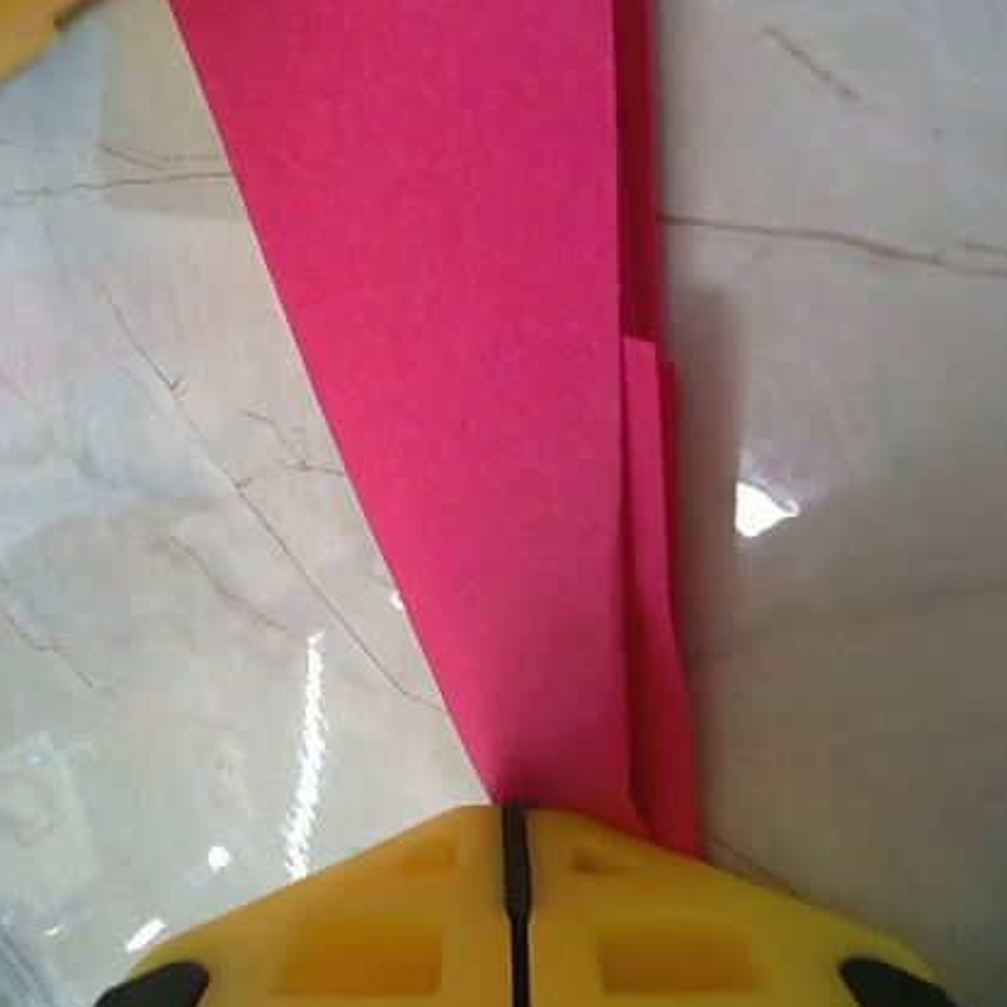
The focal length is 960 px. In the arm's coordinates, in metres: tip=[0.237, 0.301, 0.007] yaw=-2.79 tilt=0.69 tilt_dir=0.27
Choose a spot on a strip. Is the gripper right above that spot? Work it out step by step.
Strip: at (445, 328)
Spot straight below the gripper: (535, 849)
Offset right in the picture ≈ -0.004 m
Offset up in the picture ≈ 0.052 m
Picture right, in the arm's axes = (cos(yaw), sin(yaw)) = (cos(-2.79), sin(-2.79)) = (-0.939, -0.344)
Picture up, in the arm's axes = (-sin(yaw), cos(yaw)) = (0.344, -0.939)
Move = offset right · picture right + offset up · picture up = -0.004 · (-0.939, -0.344) + 0.052 · (0.344, -0.939) = (0.022, -0.047) m
New position = tip + move = (0.237, 0.301) + (0.022, -0.047) = (0.259, 0.254) m
Distance to move = √(0.022² + (-0.047)²) = 0.052 m
Lined up (within 0.02 m)? 0.052 ≥ 0.02, so no
